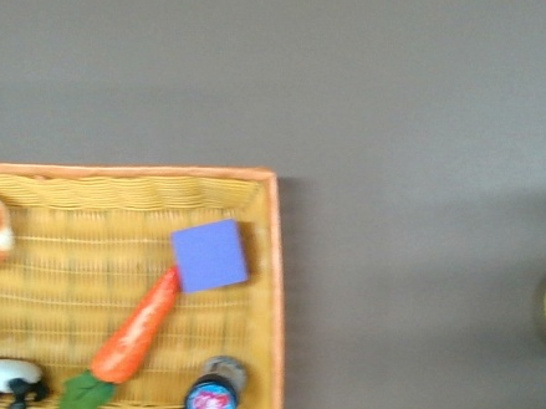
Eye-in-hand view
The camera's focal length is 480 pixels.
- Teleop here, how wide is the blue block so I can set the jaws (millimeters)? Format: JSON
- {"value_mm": 62}
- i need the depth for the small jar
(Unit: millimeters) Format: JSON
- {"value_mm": 438}
